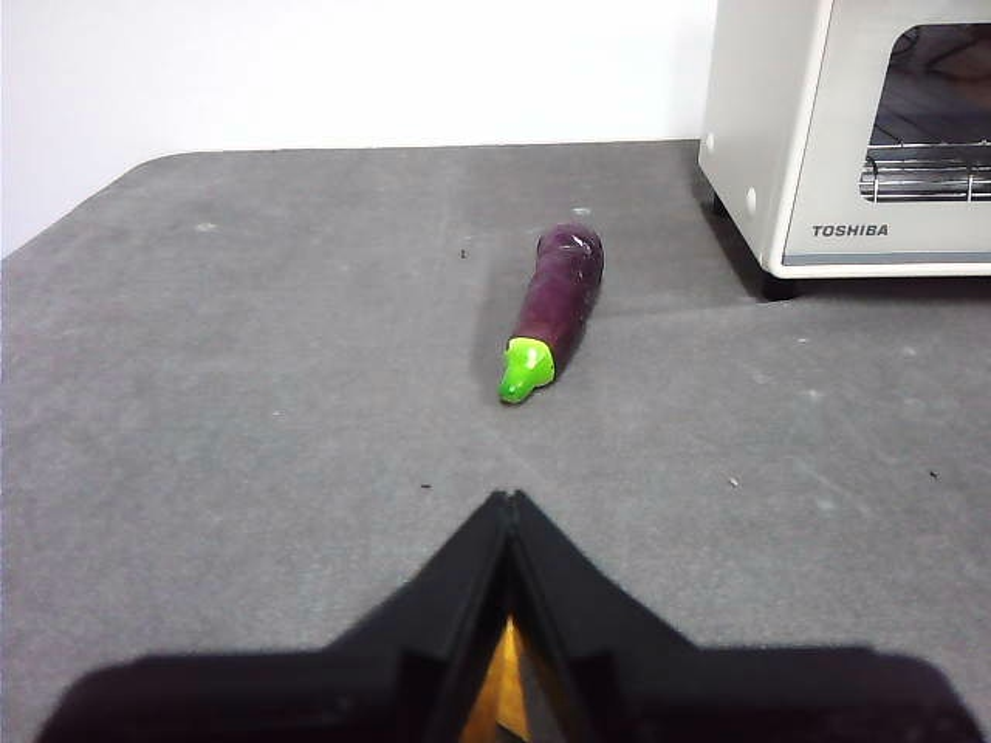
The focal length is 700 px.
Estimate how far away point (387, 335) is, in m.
0.421
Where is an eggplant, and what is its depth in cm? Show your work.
Position in the image: (555, 307)
Opposite edges: (520, 307), (584, 326)
Size in the image = √((584 - 520)² + (326 - 307)²) = 67 px
Real size ≈ 3.8 cm
Distance = focal length × real size / size in the image = 700 × 3.8 / 67 = 39.7 cm
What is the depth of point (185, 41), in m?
0.698
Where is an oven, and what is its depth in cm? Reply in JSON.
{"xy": [844, 133], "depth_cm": 36.3}
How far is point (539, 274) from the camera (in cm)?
41.2
